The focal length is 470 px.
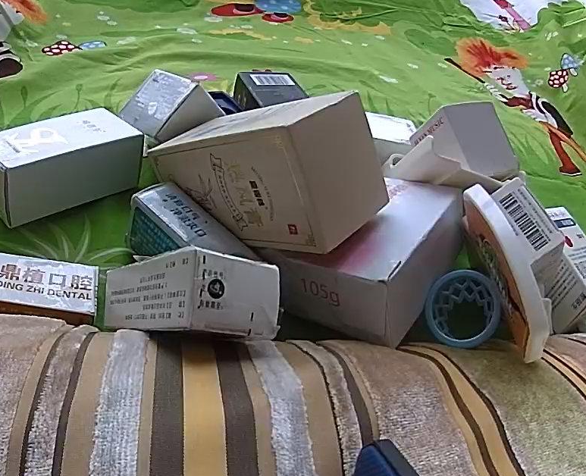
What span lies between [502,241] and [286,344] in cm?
8.9

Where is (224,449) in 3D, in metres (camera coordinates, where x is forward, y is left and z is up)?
(0.099, 0.014, -0.048)

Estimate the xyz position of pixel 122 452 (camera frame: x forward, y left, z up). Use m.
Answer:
(0.091, 0.037, -0.048)

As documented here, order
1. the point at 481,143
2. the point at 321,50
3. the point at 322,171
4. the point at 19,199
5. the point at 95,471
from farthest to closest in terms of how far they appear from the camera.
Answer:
1. the point at 321,50
2. the point at 481,143
3. the point at 19,199
4. the point at 322,171
5. the point at 95,471

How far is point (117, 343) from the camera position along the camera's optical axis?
0.434 feet

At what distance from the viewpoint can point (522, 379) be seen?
15.0cm

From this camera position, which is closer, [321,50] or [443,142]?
[443,142]

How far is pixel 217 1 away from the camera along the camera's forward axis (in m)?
0.509

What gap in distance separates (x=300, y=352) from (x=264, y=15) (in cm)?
47.3

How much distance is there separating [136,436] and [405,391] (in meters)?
0.079

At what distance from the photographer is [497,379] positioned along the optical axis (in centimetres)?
14.8

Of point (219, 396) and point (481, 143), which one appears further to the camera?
point (481, 143)

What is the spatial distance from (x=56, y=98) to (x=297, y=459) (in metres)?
0.325

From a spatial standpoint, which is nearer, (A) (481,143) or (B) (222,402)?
(B) (222,402)

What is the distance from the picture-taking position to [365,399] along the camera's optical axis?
12.6 cm

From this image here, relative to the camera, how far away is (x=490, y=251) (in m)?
0.184

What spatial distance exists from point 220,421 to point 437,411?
6.5 cm

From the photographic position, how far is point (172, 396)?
0.111m

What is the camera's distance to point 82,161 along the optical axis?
21.9 centimetres

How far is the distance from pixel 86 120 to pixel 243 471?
8.40 inches

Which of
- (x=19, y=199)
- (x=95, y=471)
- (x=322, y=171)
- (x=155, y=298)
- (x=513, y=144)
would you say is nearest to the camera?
(x=95, y=471)

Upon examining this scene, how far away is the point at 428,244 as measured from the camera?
0.196m

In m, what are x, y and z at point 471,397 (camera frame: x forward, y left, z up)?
(0.136, -0.060, -0.047)
